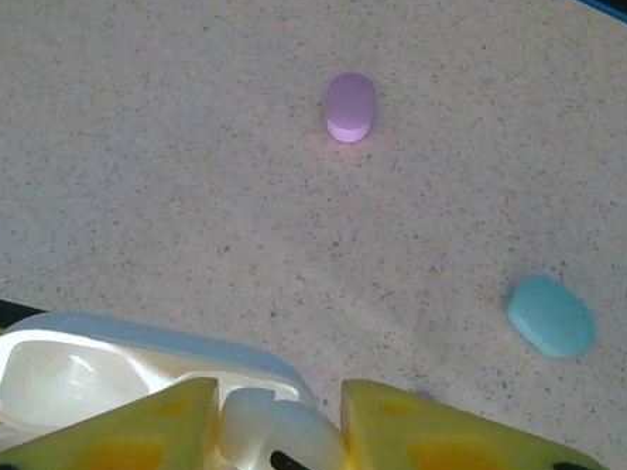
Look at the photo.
Of the light blue case at (551, 316) and point (616, 123), the one farther from the camera is point (616, 123).
Of point (554, 297) and the white earbud at (280, 448), the one nearer the lens is the white earbud at (280, 448).
Relative to the camera, point (355, 288) sits at a depth of 42.3 cm.
From the lens, the purple case at (350, 106) is about 45.7 cm away.
The depth of point (307, 209) is 44.8 cm.
In this image, the depth of point (516, 263) is roughly 43.1 cm.
